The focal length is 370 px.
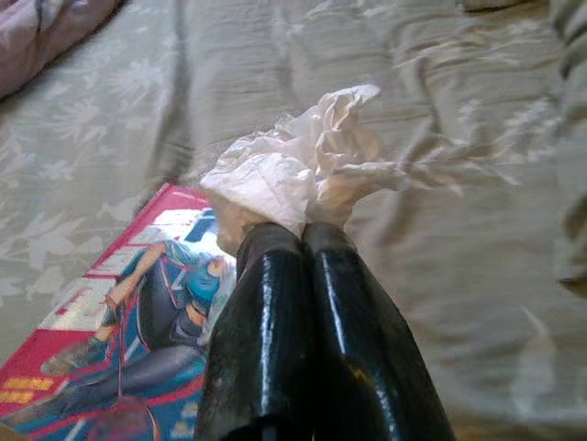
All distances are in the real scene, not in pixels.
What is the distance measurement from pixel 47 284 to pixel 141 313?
91 mm

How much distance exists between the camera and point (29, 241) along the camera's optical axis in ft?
0.957

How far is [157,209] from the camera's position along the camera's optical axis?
291 millimetres

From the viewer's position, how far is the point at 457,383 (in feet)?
0.683

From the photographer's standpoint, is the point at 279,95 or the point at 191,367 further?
the point at 279,95

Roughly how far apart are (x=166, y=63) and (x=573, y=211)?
17.97 inches

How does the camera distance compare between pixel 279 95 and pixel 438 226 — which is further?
pixel 279 95

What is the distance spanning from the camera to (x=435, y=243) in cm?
26.9

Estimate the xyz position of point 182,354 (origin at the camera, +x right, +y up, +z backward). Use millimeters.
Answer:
(-67, -78, -210)

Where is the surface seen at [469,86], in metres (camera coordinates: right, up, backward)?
(0.187, 0.145, -0.396)

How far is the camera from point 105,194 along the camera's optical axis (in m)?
0.319

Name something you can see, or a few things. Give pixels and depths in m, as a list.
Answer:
- tissue (299,166): 0.111 m

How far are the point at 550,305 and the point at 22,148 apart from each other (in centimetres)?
48.8

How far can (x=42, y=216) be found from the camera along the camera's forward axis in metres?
0.309

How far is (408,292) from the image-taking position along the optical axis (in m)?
0.246

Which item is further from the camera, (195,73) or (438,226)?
(195,73)

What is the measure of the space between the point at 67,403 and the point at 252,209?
0.584 feet

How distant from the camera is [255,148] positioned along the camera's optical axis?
0.133 metres
